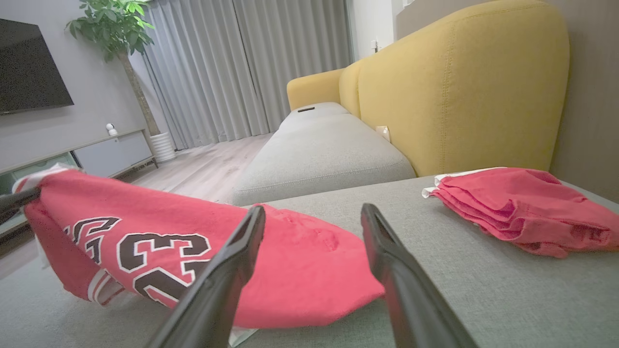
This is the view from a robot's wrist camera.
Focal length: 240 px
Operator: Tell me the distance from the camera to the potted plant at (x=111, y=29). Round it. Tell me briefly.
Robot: Roughly 2.6 metres.
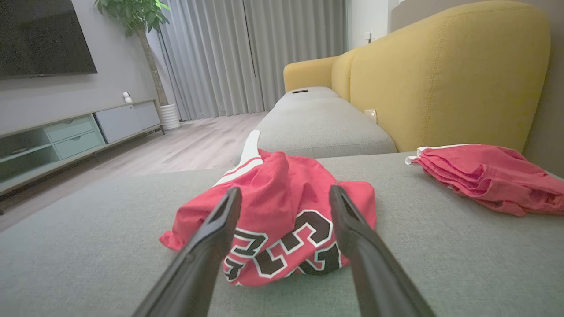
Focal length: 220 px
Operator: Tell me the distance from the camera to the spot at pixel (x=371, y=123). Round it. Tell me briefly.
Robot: Roughly 0.8 metres.
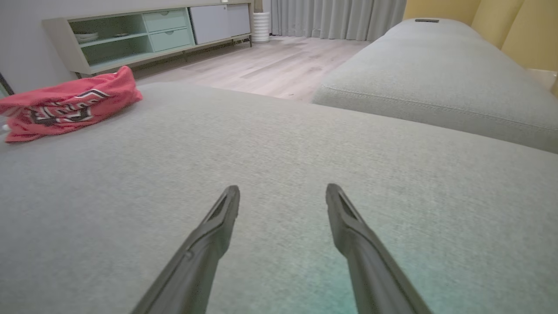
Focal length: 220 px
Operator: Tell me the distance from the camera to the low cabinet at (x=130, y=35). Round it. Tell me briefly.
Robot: Roughly 1.7 metres.
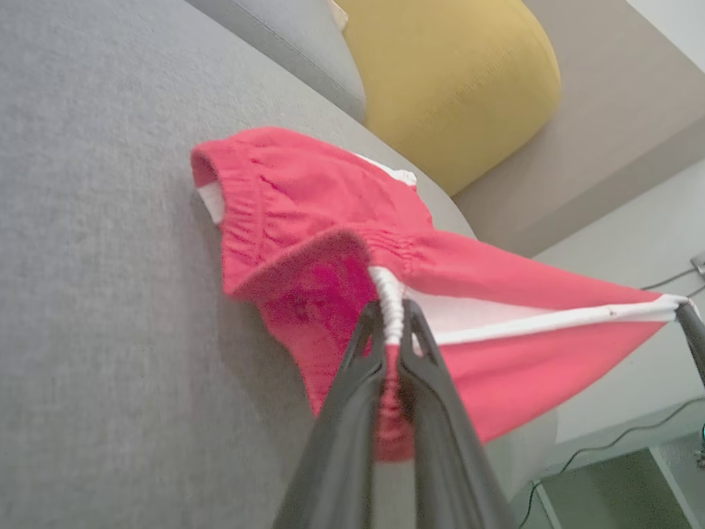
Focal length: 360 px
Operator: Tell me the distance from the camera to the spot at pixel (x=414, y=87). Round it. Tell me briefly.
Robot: Roughly 0.7 metres.
